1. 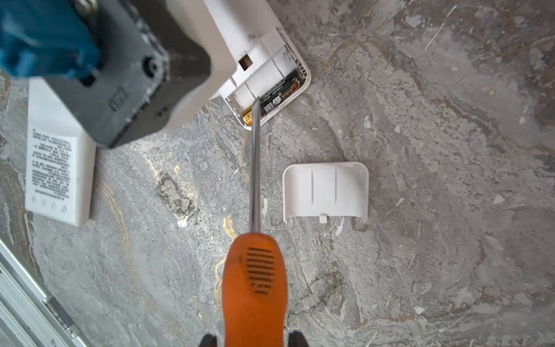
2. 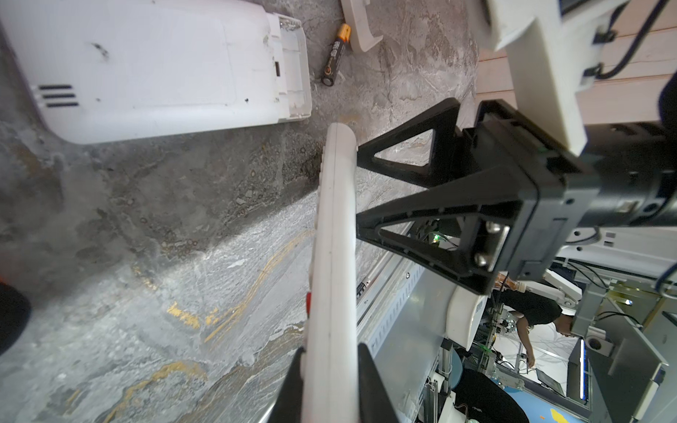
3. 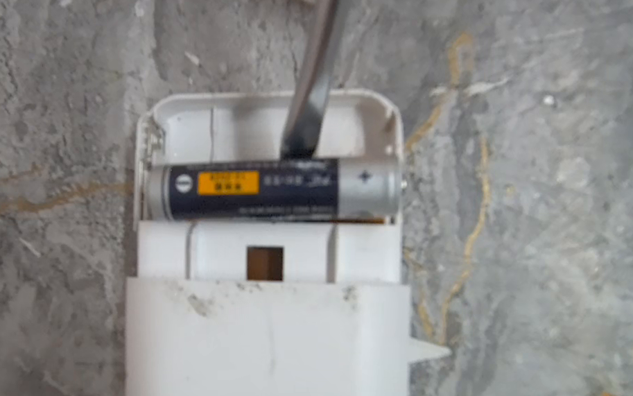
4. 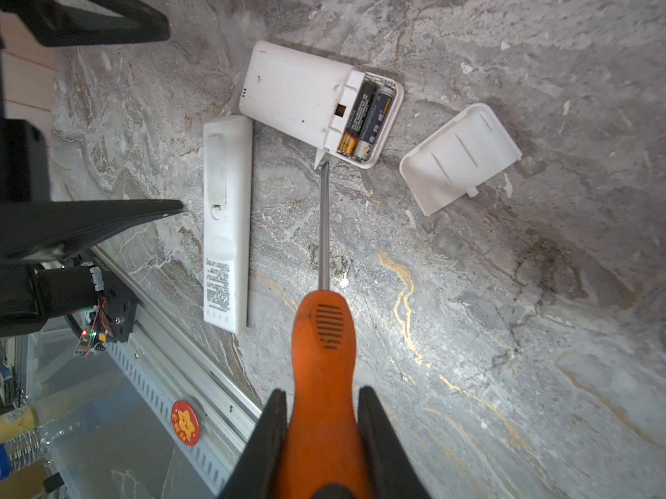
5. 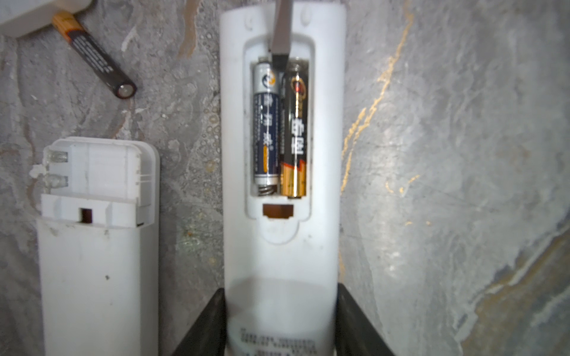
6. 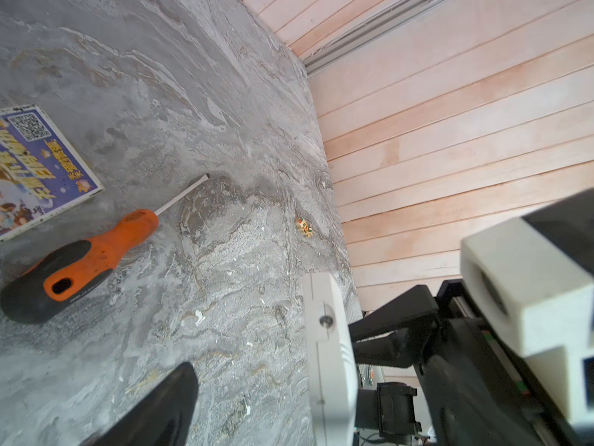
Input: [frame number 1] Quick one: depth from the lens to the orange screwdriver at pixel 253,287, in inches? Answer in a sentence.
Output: The scene depth at the orange screwdriver at pixel 253,287 is 3.3 inches.
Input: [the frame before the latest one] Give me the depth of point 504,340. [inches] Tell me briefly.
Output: The z-distance from the camera to point 504,340 is 3.5 inches.
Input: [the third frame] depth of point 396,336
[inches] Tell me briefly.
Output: Measured from the camera, point 396,336 is 3.3 inches away.
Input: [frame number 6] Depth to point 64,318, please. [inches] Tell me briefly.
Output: The image puts point 64,318 at a depth of 6.8 inches.
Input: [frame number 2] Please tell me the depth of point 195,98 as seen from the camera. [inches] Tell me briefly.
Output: The camera is separated from point 195,98 by 4.2 inches.
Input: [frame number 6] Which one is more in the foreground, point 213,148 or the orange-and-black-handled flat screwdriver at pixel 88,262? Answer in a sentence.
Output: Looking at point 213,148 and the orange-and-black-handled flat screwdriver at pixel 88,262, what sits nearer the lens is the orange-and-black-handled flat screwdriver at pixel 88,262.
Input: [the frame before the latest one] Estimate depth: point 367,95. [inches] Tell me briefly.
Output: Point 367,95 has a depth from the camera of 3.5 inches.
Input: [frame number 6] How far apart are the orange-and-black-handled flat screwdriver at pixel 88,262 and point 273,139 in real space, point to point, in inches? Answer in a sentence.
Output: A string stretched from the orange-and-black-handled flat screwdriver at pixel 88,262 to point 273,139 would measure 13.8 inches.
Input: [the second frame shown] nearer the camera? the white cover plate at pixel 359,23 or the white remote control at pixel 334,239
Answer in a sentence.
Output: Comparing the white cover plate at pixel 359,23 with the white remote control at pixel 334,239, the nearer to the camera is the white remote control.
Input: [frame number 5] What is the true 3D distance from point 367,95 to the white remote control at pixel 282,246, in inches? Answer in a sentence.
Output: distance from point 367,95 to the white remote control at pixel 282,246 is roughly 2.8 inches
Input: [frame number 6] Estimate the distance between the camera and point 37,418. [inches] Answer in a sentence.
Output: Seen from the camera, point 37,418 lies at a depth of 6.0 inches.
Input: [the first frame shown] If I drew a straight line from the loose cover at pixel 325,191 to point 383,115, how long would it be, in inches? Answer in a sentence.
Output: The actual distance between the loose cover at pixel 325,191 and point 383,115 is close to 2.3 inches.
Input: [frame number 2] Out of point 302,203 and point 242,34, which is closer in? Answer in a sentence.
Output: In the comparison between point 302,203 and point 242,34, the closer to the camera is point 242,34.
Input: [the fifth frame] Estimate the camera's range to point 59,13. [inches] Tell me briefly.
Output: Looking through the camera, point 59,13 is about 3.6 inches away.
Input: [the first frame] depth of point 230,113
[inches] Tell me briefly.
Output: Point 230,113 is at a depth of 7.6 inches.
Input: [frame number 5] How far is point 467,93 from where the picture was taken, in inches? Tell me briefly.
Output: Looking through the camera, point 467,93 is about 3.3 inches away.
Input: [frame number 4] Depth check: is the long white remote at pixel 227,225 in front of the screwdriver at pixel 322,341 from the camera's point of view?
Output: No
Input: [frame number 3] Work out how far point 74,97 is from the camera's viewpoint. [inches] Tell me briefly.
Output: In camera coordinates, point 74,97 has a depth of 4.1 inches.
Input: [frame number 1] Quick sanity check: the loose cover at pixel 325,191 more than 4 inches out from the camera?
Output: Yes
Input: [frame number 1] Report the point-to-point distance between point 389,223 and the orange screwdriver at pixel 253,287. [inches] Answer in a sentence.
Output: The vector from point 389,223 to the orange screwdriver at pixel 253,287 has a length of 5.6 inches.
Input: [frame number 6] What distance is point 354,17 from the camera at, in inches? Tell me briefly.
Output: Point 354,17 sits 24.8 inches from the camera.
